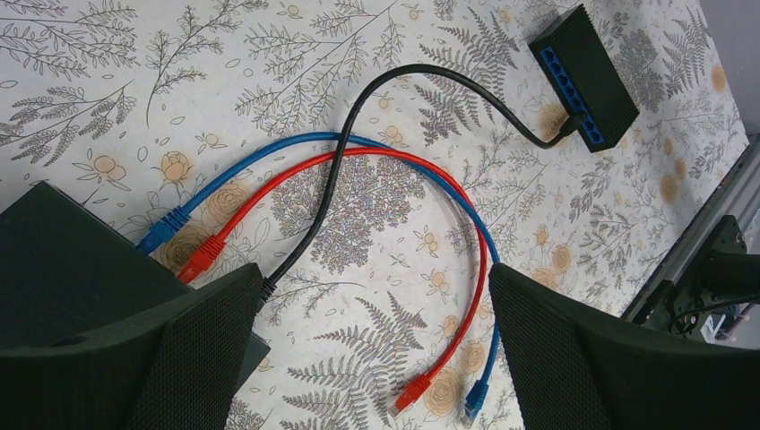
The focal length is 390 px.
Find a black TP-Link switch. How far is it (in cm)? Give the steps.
Position in the image: (568, 48)
Edges: (554, 22), (617, 142)
Size in the image = √((617 - 554)² + (142 - 22)²) = 136 px
Physical size ≈ 14.3 cm
Distance from the camera = focal length × physical size / size in the image = 390 × 14.3 / 136 = 41.0 cm
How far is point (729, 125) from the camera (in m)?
0.57
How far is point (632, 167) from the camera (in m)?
0.47
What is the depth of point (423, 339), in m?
0.33
